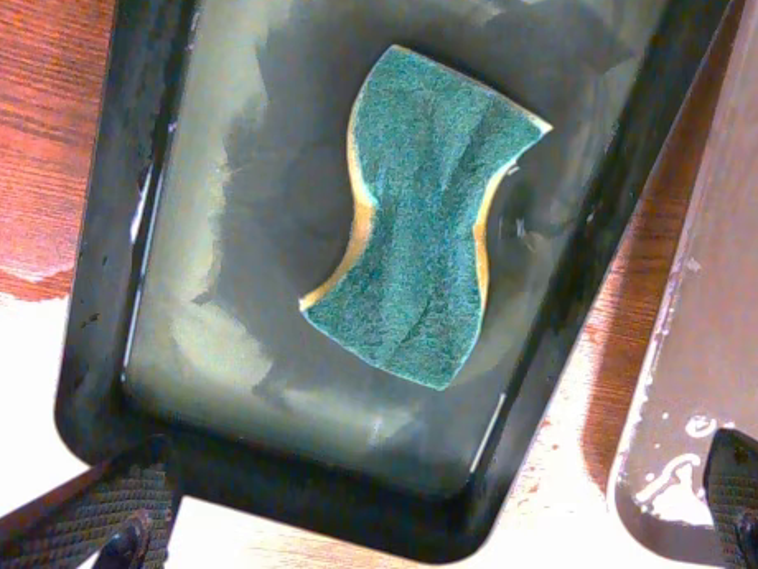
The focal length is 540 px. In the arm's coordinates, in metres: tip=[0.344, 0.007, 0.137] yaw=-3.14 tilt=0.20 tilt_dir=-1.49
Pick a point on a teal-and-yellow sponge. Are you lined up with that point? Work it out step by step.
Teal-and-yellow sponge: at (419, 223)
Where the gripper would land: (449, 283)
Error right in the image ≈ -0.012 m
Error up in the image ≈ 0.024 m
Image right, in the arm's axes = (cos(yaw), sin(yaw)) = (cos(-3.14), sin(-3.14)) = (-1.000, -0.002)
Image up, in the arm's axes = (-sin(yaw), cos(yaw)) = (0.002, -1.000)
Move = error right · image right + error up · image up = -0.012 · (-1.000, -0.002) + 0.024 · (0.002, -1.000) = (0.012, -0.024) m
New position = tip + move = (0.344, 0.007) + (0.012, -0.024) = (0.356, -0.017) m
Length of the move = √(0.012² + (-0.024)²) = 0.027 m
Lined up (within 0.02 m)? 0.027 ≥ 0.02, so no
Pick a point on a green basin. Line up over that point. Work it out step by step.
Green basin: at (149, 223)
Where the gripper would land: (449, 283)
Error right in the image ≈ -0.130 m
Error up in the image ≈ 0.018 m
Image right, in the arm's axes = (cos(yaw), sin(yaw)) = (cos(-3.14), sin(-3.14)) = (-1.000, -0.002)
Image up, in the arm's axes = (-sin(yaw), cos(yaw)) = (0.002, -1.000)
Move = error right · image right + error up · image up = -0.130 · (-1.000, -0.002) + 0.018 · (0.002, -1.000) = (0.130, -0.018) m
New position = tip + move = (0.344, 0.007) + (0.130, -0.018) = (0.474, -0.011) m
Length of the move = √(0.130² + (-0.018)²) = 0.131 m
Lined up to begin with (within 0.02 m)? 0.131 ≥ 0.02, so no
